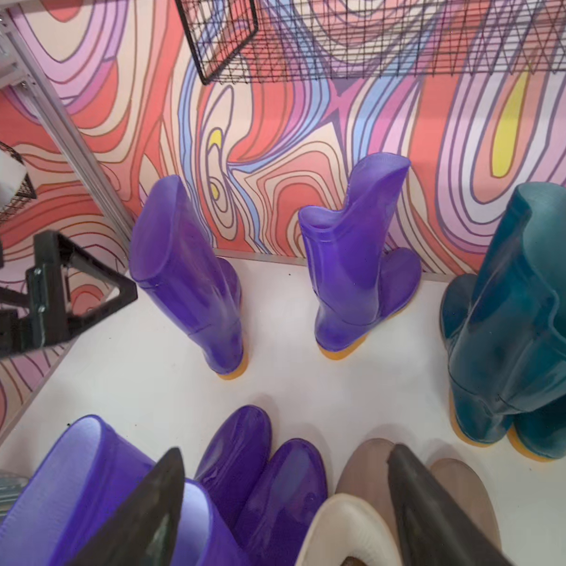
**Question:** What advance is still needed to bring the fingertips level with the purple boot at (362, 279)? Answer in a sentence.
**Answer:** The remaining forward travel before the fingers are even with the purple boot at (362, 279) is 10.9in.

**Question:** Side of the purple boot at (362, 279) with respect to the end effector: left or right? Answer in a sentence.
**Answer:** To grasp the purple boot at (362, 279), the jaws have to slide right.

